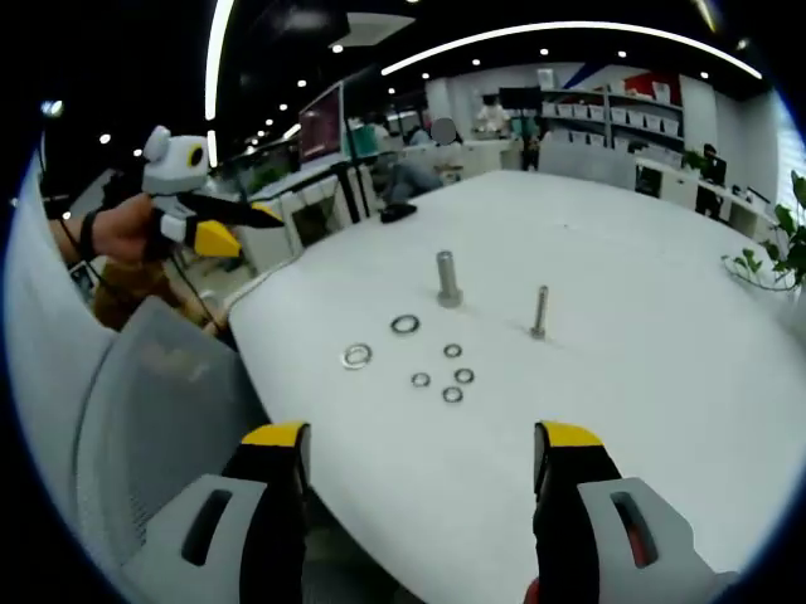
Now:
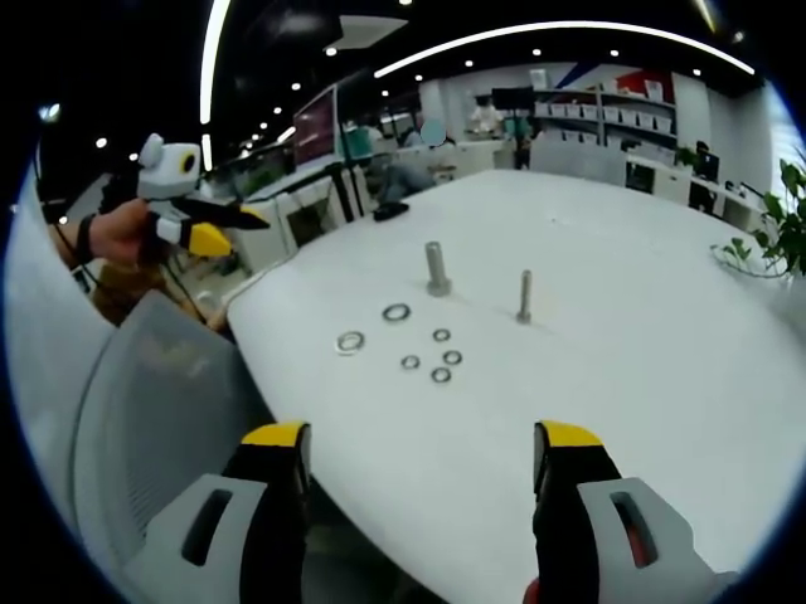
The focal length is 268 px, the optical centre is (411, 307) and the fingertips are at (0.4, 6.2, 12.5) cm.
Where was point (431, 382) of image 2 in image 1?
[441, 402]
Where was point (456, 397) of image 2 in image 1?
[466, 415]
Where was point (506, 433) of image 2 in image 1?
[516, 449]
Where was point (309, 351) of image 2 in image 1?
[314, 361]
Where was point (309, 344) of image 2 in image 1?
[314, 353]
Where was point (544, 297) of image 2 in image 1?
[557, 310]
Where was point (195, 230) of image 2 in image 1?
[201, 228]
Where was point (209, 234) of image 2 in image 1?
[215, 233]
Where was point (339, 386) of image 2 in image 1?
[345, 400]
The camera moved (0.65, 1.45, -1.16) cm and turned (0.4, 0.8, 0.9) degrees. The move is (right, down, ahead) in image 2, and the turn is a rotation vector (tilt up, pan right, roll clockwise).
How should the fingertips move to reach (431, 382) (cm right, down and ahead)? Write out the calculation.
In image 1: (441, 402)
Lens distortion: small
Without the rotation = (441, 402) rotated by (-0.4, -0.8, -0.9) degrees = (439, 404)
Shift in y = 404 - 382 = 22 px
Pixels from centre = 404 - 307 = 97 px
Depth = (focal length × move down - pixels from centre × move ahead) / shift = (268 × 1.45 - 97 × (-1.16)) / 22 = (388.6 - (-112.52)) / 22 = 501.12 / 22 = 22.8 cm
Right of the camera ≈ 1.7 cm
Down from the camera ≈ 6.6 cm
Offset = (right, down, depth) - fingertips = (1.7, 6.6, 22.8) - (0.4, 6.2, 12.5) = (1.3, 0.4, 10.3) cm
Between the fingers? no
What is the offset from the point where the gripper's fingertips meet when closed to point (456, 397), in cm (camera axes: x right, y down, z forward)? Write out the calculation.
In image 1: (466, 415)
Lens distortion: too large to triangulate
Depth ≈ 21.5 cm
Right of the camera ≈ 3.8 cm
Down from the camera ≈ 7.6 cm
Offset = (right, down, depth) - fingertips = (3.8, 7.6, 21.5) - (0.4, 6.2, 12.5) = (3.4, 1.4, 9.0) cm
Between the fingers? no
